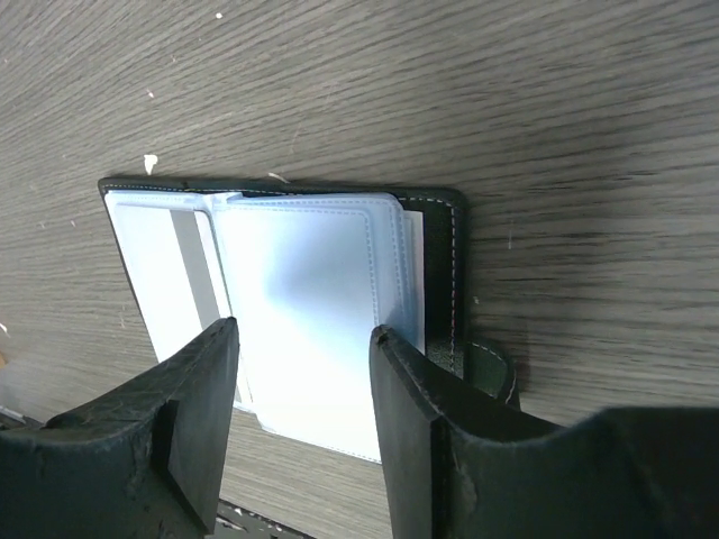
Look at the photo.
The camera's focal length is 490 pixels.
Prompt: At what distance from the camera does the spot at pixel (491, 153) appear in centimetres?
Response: 11.8

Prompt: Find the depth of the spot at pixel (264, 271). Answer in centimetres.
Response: 16.4

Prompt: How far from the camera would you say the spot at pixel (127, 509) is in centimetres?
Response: 5.9

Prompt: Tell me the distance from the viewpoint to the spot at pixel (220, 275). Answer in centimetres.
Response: 17.6

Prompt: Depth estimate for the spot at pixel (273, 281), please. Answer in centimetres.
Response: 16.4

